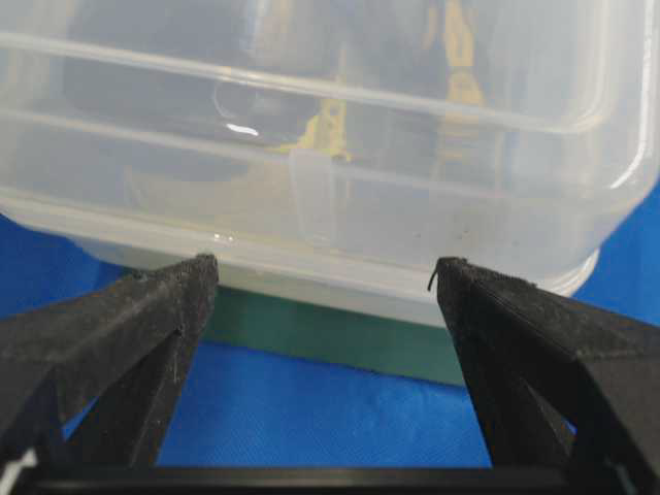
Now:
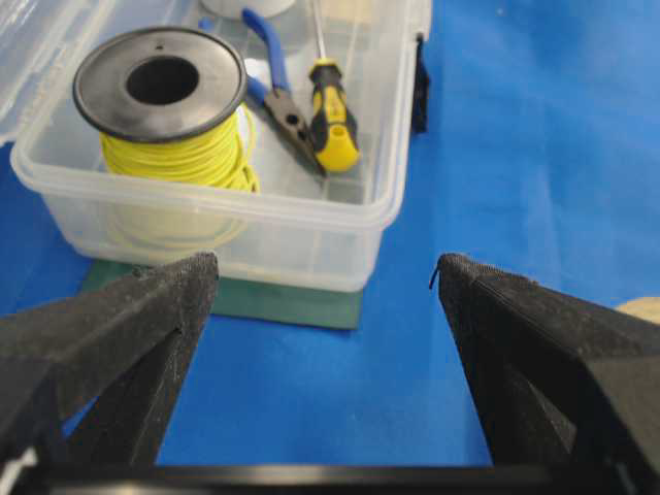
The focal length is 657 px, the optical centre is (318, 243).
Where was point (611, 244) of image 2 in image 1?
out of view
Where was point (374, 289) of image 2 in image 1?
hidden
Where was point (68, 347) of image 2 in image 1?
on the gripper
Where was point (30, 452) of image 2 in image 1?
on the gripper
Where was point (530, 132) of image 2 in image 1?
out of view
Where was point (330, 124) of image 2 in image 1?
[452, 68]
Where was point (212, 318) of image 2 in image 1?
[283, 362]
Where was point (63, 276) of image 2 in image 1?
hidden
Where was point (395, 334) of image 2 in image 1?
hidden
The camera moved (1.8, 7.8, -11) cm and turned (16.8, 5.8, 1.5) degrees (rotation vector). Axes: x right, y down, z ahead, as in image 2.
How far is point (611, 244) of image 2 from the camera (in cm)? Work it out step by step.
Same point in image 1: out of view, so can't triangulate
Depth by eye ≈ 37.0 cm
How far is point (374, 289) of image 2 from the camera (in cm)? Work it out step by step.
Same point in image 1: hidden, so can't triangulate
Depth by eye ≈ 34.5 cm
